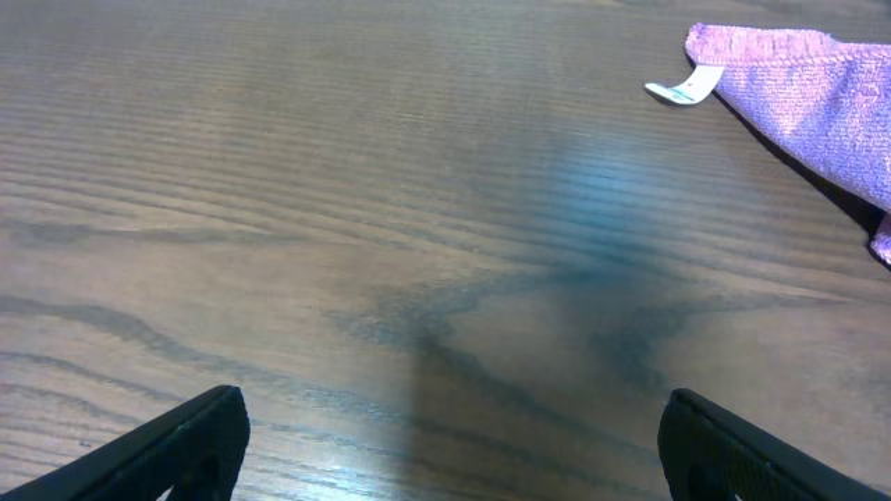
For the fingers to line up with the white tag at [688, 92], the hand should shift thirteen centimetres to the right.
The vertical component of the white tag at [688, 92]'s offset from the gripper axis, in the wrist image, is four centimetres up.
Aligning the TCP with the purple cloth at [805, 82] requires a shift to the right.
